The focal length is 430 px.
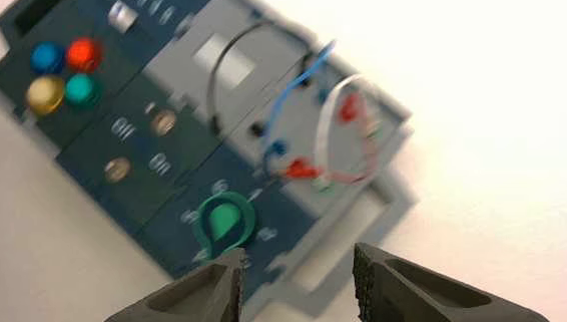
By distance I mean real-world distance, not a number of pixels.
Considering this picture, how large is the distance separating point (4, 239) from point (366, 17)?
0.431 m

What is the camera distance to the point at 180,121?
0.354 meters

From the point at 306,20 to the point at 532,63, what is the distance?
0.721 feet

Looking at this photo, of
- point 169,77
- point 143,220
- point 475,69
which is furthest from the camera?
point 475,69

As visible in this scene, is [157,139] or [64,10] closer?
[157,139]

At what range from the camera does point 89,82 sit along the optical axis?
0.361 m

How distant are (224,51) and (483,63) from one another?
0.244 meters

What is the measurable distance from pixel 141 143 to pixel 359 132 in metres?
0.178

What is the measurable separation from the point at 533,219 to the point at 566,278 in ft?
0.178

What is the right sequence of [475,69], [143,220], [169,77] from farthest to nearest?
[475,69], [169,77], [143,220]

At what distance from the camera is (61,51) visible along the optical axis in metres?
0.377

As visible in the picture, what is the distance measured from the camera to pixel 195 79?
36.4 cm

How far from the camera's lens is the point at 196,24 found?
37.9 cm

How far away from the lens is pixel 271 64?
36.4 cm

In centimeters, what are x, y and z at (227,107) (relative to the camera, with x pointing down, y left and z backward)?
(-4.4, 4.6, -35.5)

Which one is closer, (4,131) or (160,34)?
(160,34)

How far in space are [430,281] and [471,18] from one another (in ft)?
1.298

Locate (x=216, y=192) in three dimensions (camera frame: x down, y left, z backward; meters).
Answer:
(0.025, 0.053, -0.336)

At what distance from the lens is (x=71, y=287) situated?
1.322 ft

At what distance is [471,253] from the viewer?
0.364 meters

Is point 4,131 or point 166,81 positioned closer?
point 166,81

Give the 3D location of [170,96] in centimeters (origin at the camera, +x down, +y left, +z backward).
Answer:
(-5.4, 9.5, -36.1)

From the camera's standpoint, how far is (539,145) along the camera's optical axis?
1.274 ft
